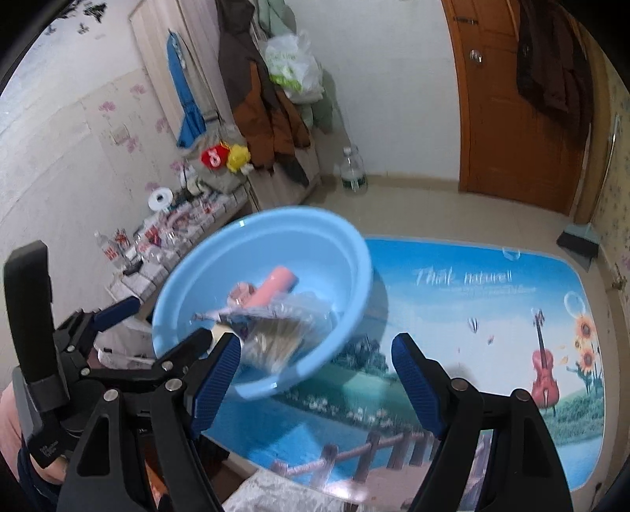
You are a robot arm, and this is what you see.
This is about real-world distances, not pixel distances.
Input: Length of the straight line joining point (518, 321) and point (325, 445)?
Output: ~27cm
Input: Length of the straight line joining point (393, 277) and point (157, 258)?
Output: ~81cm
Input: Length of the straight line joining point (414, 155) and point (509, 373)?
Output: ~149cm
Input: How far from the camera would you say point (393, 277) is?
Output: ~33cm
